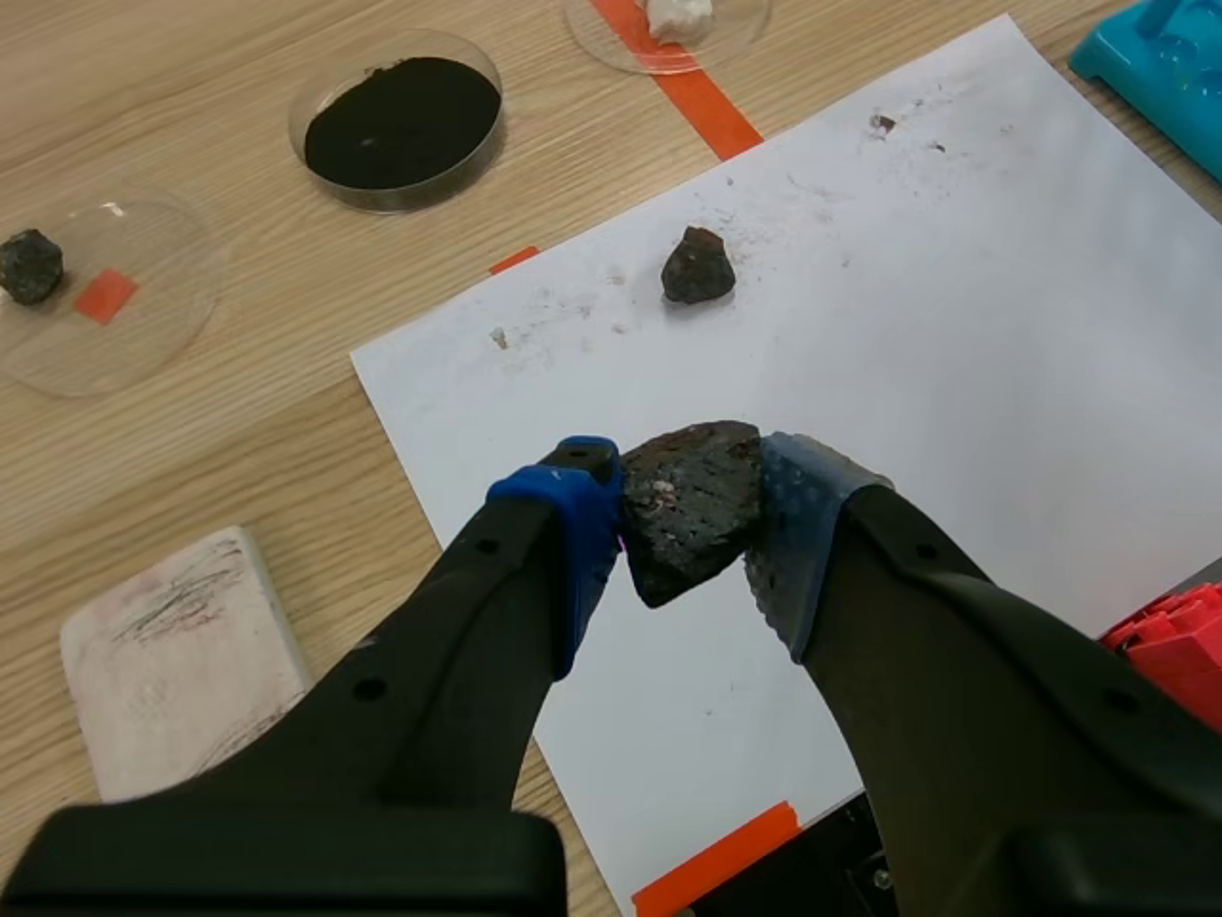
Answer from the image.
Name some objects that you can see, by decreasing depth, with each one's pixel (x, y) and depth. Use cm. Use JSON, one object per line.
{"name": "orange tape", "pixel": [694, 92], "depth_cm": 30.6}
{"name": "black powder", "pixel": [413, 121], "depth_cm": 30.6}
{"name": "petri dish", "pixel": [426, 138], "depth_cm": 30.2}
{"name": "petri dish", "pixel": [140, 281], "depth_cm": 28.8}
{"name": "orange tape", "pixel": [109, 291], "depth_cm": 28.7}
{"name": "white paper sheet", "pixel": [957, 277], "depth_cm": 26.5}
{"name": "orange tape", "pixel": [778, 826], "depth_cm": 20.3}
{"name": "red plastic part", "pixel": [1177, 642], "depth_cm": 19.8}
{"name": "blue plastic object", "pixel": [589, 509], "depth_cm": 11.8}
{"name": "blue plastic object", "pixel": [806, 484], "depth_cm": 11.3}
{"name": "black plastic part", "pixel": [970, 717], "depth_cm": 8.3}
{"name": "black plastic part", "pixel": [390, 786], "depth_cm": 6.7}

